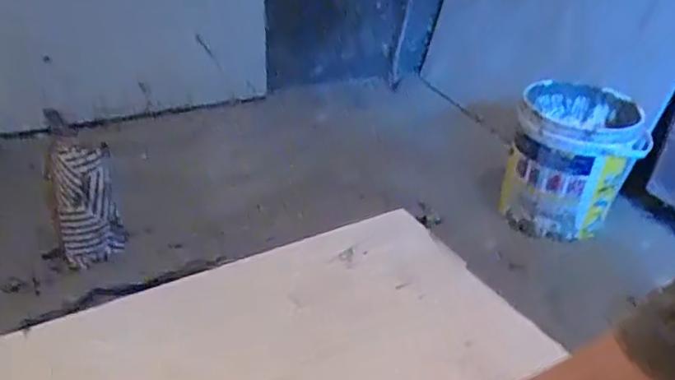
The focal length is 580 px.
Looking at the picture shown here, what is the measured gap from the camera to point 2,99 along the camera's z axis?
1059 millimetres

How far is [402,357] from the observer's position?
652 mm

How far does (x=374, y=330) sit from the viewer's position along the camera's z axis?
684 millimetres

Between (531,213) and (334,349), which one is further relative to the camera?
(531,213)

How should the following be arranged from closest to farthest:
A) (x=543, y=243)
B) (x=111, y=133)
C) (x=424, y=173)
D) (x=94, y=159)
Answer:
(x=94, y=159) < (x=543, y=243) < (x=111, y=133) < (x=424, y=173)

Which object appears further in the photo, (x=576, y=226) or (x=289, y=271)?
(x=576, y=226)

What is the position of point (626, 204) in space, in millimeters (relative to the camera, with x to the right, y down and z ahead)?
(468, 23, 937)

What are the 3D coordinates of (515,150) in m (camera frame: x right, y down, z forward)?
(0.274, -0.060, 0.887)

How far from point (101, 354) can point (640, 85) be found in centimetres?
91.9

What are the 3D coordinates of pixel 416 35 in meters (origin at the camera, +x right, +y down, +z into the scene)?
(0.187, -0.364, 1.361)

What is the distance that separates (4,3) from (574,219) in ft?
2.82

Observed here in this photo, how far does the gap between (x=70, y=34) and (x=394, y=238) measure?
1.824 feet

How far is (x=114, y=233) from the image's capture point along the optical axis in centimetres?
79.6

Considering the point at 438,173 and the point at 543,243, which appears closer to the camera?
the point at 543,243

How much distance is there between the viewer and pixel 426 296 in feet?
2.41

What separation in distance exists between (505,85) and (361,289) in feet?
3.09

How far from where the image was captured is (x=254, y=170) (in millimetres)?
1114

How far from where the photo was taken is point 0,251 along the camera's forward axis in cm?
73.4

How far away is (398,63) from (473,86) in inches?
7.90

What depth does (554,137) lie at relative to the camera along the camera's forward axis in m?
0.82

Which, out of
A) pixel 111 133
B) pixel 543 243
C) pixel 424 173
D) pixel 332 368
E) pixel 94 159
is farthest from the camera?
pixel 424 173

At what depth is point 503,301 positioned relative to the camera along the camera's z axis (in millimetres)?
728

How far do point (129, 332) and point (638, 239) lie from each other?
0.72 m
